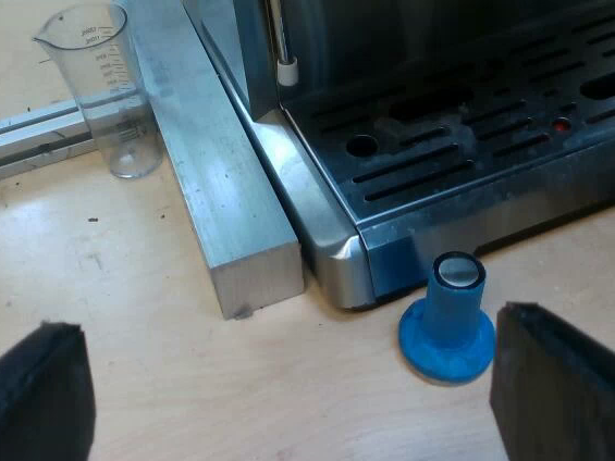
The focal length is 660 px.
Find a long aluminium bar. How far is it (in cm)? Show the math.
Position in the image: (203, 146)
Edge pixels: (160, 131), (232, 106)
Size in the image = sqrt((232 - 160)^2 + (131 - 106)^2) = 76 px
True size: about 5.0 cm
Distance from the camera = focal length * true size / size in the image = 660 * 5.0 / 76 = 43.4 cm
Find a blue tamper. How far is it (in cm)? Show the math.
Position in the image: (450, 321)
Edge pixels: (401, 318), (489, 318)
Size in the image = 489 - 401 = 88 px
True size: about 4.7 cm
Distance from the camera = focal length * true size / size in the image = 660 * 4.7 / 88 = 35.2 cm
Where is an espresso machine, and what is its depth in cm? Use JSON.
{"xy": [430, 81], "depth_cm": 42.7}
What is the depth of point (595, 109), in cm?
39.2
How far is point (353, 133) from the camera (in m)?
0.401
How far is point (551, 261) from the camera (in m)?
0.392
